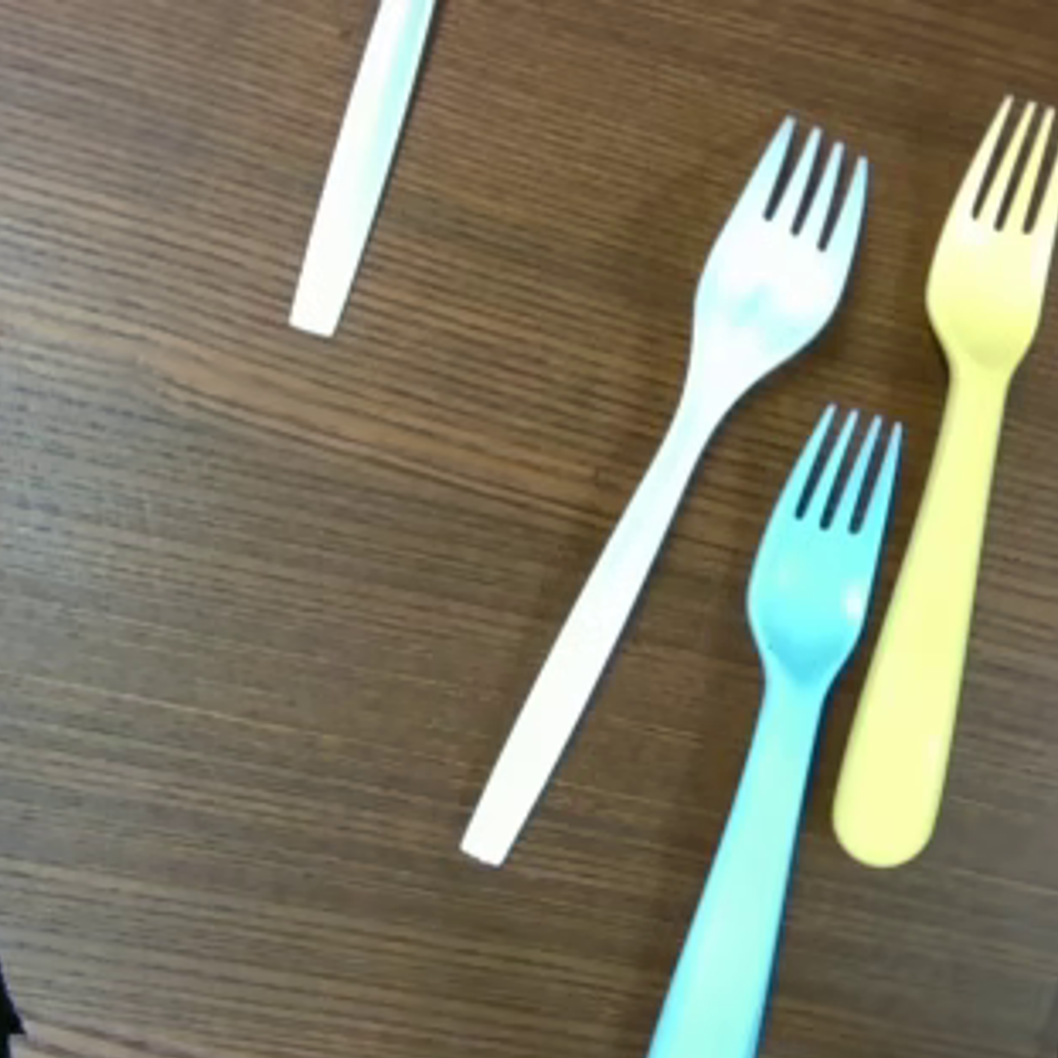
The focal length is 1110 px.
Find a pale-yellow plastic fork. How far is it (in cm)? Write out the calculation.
Location: (998, 236)
Opposite edges: (870, 866), (1022, 105)
Apparent size = √((1022 − 870)² + (866 − 105)²) = 776 px
Real size ≈ 16.8 cm
Depth = focal length × real size / apparent size = 1110 × 16.8 / 776 = 24.0 cm
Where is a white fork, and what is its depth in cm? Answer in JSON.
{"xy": [780, 267], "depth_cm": 21.9}
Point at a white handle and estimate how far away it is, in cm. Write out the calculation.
Location: (603, 607)
Opposite edges: (477, 858), (701, 411)
Apparent size = √((701 − 477)² + (858 − 411)²) = 500 px
Real size ≈ 10.2 cm
Depth = focal length × real size / apparent size = 1110 × 10.2 / 500 = 22.6 cm
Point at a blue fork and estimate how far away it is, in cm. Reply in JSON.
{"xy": [818, 563], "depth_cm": 22.8}
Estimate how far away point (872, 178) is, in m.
0.236
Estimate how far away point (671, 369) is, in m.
0.230
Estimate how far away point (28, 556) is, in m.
0.214
